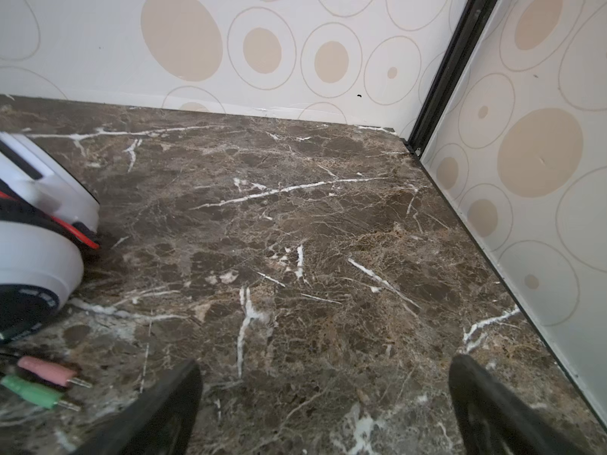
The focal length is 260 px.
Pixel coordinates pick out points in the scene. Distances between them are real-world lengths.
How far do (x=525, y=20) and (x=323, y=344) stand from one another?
0.46m

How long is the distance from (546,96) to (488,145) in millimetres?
90

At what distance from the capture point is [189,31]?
1.239ft

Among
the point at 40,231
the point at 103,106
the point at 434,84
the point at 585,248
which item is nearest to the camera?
the point at 40,231

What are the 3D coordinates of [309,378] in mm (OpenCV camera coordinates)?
(5, 109, 199)

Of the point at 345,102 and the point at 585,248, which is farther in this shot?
the point at 345,102

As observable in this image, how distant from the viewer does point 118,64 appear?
1.306 ft

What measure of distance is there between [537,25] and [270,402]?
500 mm

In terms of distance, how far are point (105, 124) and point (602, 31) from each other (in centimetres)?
61.1

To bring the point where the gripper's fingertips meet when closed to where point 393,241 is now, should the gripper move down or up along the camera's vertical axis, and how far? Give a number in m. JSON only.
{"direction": "up", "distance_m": 0.033}

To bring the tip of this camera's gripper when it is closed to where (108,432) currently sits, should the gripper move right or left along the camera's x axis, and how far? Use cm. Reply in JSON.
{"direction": "left", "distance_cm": 5.4}

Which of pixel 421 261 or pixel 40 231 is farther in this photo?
pixel 421 261

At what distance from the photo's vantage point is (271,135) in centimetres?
42.5

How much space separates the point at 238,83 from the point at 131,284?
33.4 centimetres

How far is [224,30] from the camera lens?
38.0cm

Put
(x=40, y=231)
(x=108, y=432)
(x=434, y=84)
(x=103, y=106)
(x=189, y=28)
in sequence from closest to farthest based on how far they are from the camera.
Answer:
(x=108, y=432)
(x=40, y=231)
(x=189, y=28)
(x=103, y=106)
(x=434, y=84)

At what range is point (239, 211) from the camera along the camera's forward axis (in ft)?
1.01

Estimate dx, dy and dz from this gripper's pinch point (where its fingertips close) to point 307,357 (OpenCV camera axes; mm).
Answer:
(-3, 49, 114)

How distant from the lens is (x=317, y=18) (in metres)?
0.38

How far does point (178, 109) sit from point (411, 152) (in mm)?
425

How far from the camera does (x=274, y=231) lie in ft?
0.96

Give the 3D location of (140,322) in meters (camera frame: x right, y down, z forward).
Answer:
(-0.127, 0.071, 0.215)

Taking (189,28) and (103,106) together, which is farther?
(103,106)

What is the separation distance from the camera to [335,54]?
16.20 inches

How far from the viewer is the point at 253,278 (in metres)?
0.25

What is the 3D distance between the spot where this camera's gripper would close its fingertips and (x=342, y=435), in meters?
0.12

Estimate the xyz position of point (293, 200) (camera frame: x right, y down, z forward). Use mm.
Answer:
(-10, -32, 329)
